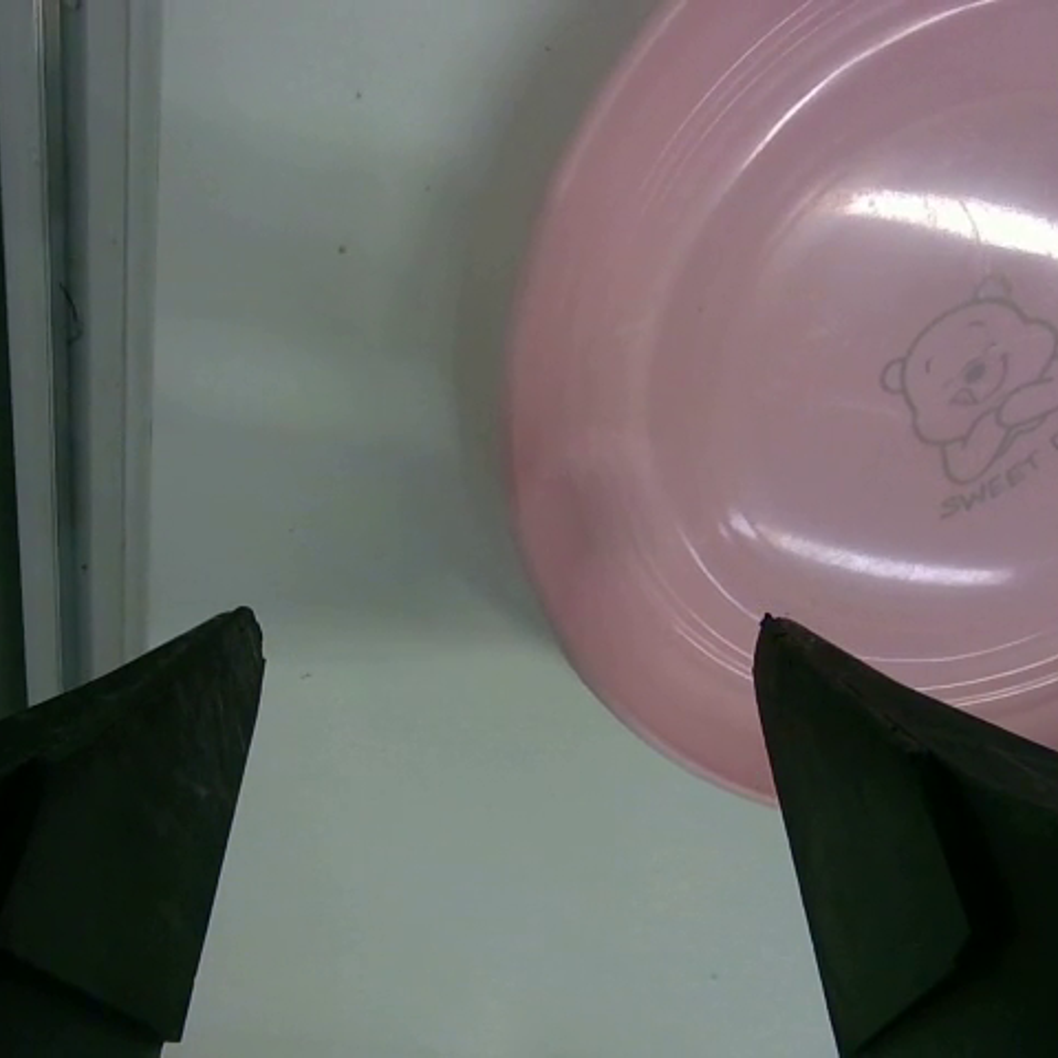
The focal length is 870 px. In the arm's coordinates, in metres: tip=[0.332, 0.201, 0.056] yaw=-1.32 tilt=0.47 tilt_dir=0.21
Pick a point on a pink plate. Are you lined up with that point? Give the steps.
Pink plate: pixel (880, 364)
Spot straight below the gripper: (515, 583)
Gap right in the image ≈ 0.075 m
Gap up in the image ≈ 0.038 m
Image right, in the arm's axes = (cos(yaw), sin(yaw)) = (cos(-1.32), sin(-1.32)) = (0.248, -0.969)
Image up, in the arm's axes = (-sin(yaw), cos(yaw)) = (0.969, 0.248)
Move = gap right × image right + gap up × image up = 0.075 × (0.248, -0.969) + 0.038 × (0.969, 0.248) = (0.055, -0.063) m
Goal = tip + move = (0.332, 0.201) + (0.055, -0.063) = (0.387, 0.138) m
Distance to move = √(0.055² + (-0.063)²) = 0.084 m
Lined up (within 0.02 m)? 0.084 ≥ 0.02, so no
